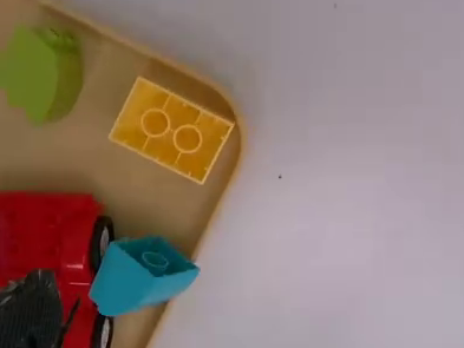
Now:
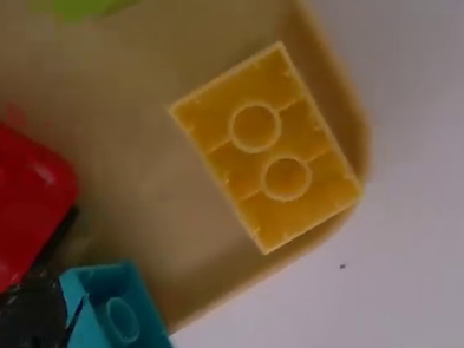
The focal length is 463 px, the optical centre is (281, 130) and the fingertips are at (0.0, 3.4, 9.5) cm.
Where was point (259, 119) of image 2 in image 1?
[156, 117]
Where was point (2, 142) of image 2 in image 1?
[51, 201]
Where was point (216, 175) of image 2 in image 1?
[153, 157]
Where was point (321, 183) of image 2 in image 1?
[207, 131]
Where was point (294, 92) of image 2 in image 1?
[163, 94]
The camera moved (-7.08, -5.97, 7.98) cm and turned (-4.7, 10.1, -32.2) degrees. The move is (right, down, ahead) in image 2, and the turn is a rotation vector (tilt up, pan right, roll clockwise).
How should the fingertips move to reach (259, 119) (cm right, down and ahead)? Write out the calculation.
Match in image 1: (156, 117)
Lens distortion: small
Corrected for the turn = (156, 117) rotated by (4.7, -10.1, 32.2) degrees = (105, -14)
Shift in x = 105 - 259 = -154 px
Pixels from centre = 105 - 281 = -176 px
Depth = (focal length * move right - pixels from centre * move ahead) / shift = (463 * (-7.08) - (-176) * 7.98) / (-154) = (-3278.04 - (-1404.48)) / (-154) = -1873.56 / (-154) = 12.2 cm
Right of the camera = (x - centre x) * depth / focal length = (259 - 281) * 12.2 / 463 = -0.6 cm
Down from the camera = (y - centre y) * depth / focal length = (119 - 130) * 12.2 / 463 = -0.3 cm
Offset = (right, down, depth) - fingertips = (-0.6, -0.3, 12.2) - (0.0, 3.4, 9.5) = (-0.6, -3.7, 2.7) cm
Between the fingers? no
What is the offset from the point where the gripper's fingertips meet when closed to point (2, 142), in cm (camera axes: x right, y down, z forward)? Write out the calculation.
Match in image 1: (51, 201)
Lens distortion: small
Corrected for the turn = (51, 201) rotated by (4.7, -10.1, 32.2) degrees = (-51, -3)
Shift in y = -3 - 142 = -145 px
Pixels from centre = -3 - 130 = -133 px
Depth = (focal length * move down - pixels from centre * move ahead) / shift = (463 * (-5.97) - (-133) * 7.98) / (-145) = (-2764.11 - (-1061.34)) / (-145) = -1702.77 / (-145) = 11.7 cm
Right of the camera = (x - centre x) * depth / focal length = (2 - 281) * 11.7 / 463 = -7.1 cm
Down from the camera = (y - centre y) * depth / focal length = (142 - 130) * 11.7 / 463 = 0.3 cm
Offset = (right, down, depth) - fingertips = (-7.1, 0.3, 11.7) - (0.0, 3.4, 9.5) = (-7.1, -3.1, 2.2) cm
Between the fingers? no
